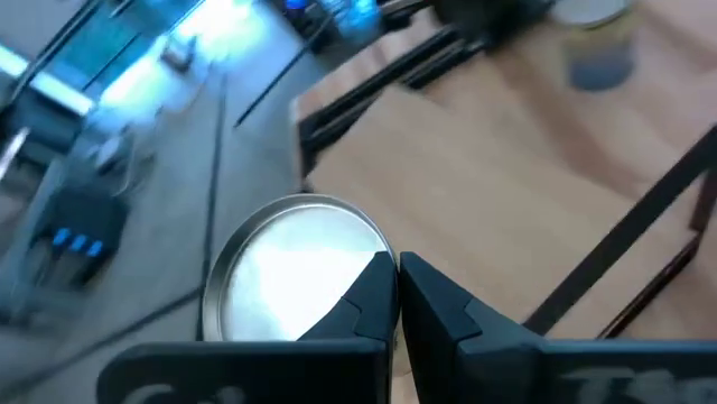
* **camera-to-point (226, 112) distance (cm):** 271.9
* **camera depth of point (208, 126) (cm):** 279.4
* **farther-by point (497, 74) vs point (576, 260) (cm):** 18.9
